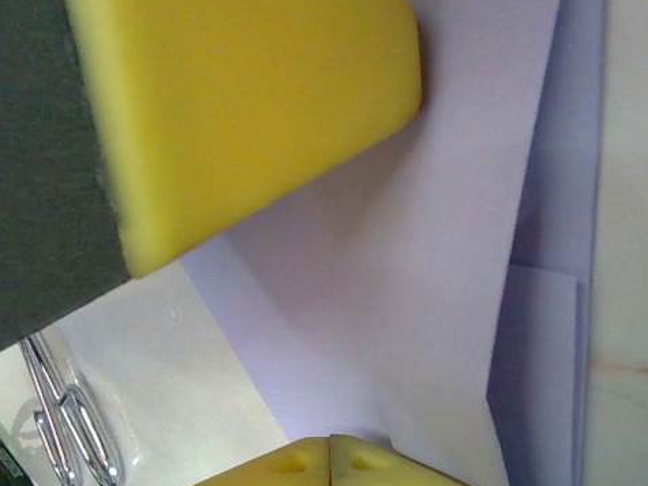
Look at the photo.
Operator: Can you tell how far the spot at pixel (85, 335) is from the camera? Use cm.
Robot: 19.8
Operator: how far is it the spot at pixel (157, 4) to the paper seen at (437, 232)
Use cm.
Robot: 4.8
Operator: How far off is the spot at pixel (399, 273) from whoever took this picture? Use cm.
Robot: 8.3
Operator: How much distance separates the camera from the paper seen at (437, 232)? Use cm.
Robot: 7.7
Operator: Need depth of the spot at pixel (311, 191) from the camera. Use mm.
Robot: 93
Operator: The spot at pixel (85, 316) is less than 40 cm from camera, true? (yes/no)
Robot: yes
